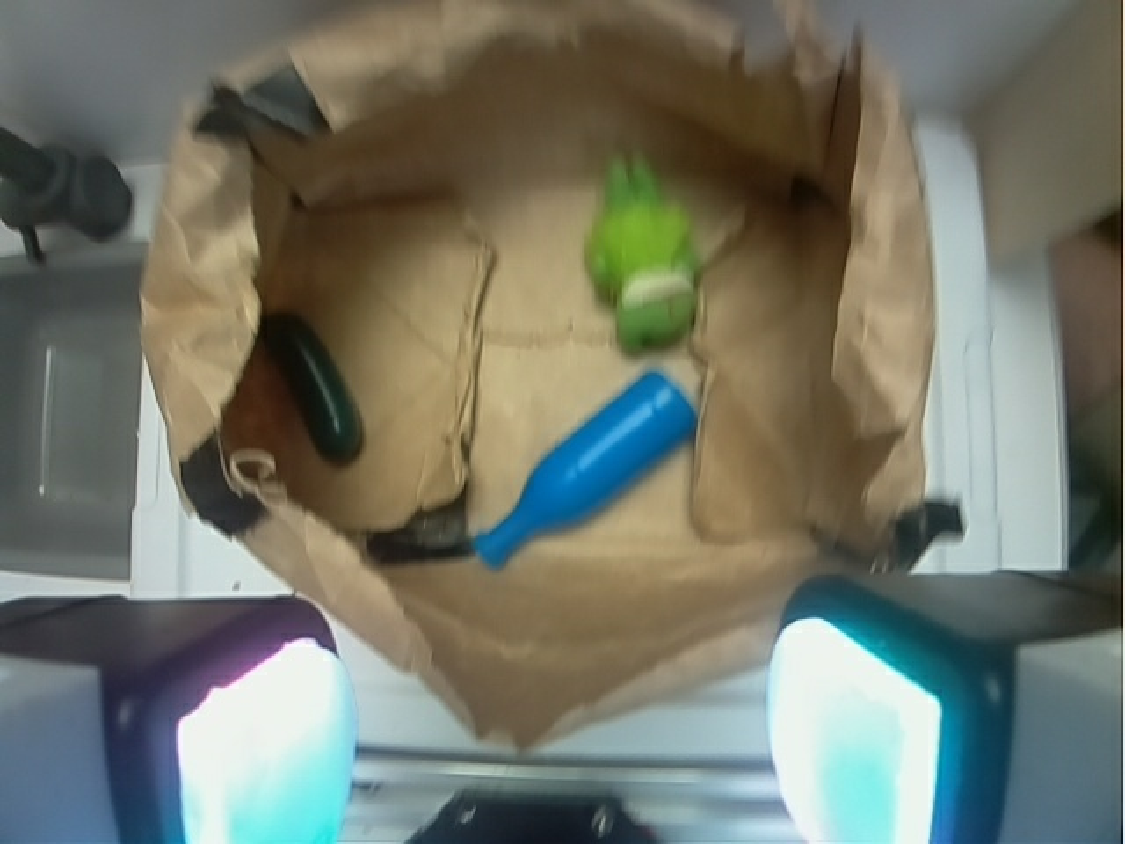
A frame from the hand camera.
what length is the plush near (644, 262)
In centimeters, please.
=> 8.6 centimeters.
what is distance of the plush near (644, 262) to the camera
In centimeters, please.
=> 24.8 centimeters.
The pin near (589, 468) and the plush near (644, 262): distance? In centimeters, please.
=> 9.1 centimeters.
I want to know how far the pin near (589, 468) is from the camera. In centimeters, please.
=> 24.7 centimeters.
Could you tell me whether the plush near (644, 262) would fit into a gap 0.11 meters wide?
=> Yep.
